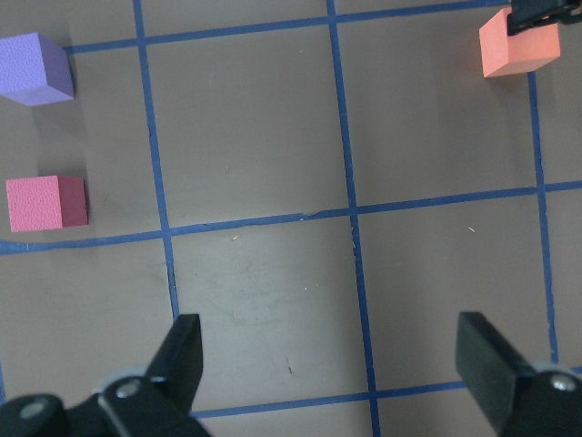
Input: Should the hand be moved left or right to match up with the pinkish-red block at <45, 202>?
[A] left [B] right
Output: [A] left
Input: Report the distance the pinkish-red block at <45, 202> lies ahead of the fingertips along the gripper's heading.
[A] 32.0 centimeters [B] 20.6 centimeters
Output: [A] 32.0 centimeters
